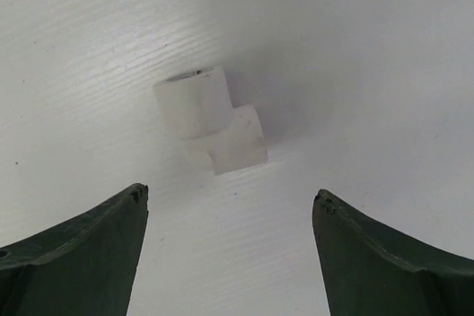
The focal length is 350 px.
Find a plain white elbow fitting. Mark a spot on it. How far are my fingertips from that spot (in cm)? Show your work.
Where the fingertips would meet: at (228, 193), depth ≈ 14.9 cm
Plain white elbow fitting: at (220, 136), depth ≈ 18.2 cm
Ahead = object depth − fingertip depth = 18.2 − 14.9 = 3.3 cm
Right of the fingertips ≈ -0.5 cm
Down from the fingertips ≈ -2.6 cm
Straight-line distance = √(ahead² + right² + down²) = √(3.3² + (-0.5)² + (-2.6)²) = 4.2 cm
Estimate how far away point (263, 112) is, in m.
0.209
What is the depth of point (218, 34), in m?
0.193
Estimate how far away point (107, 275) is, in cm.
10.3
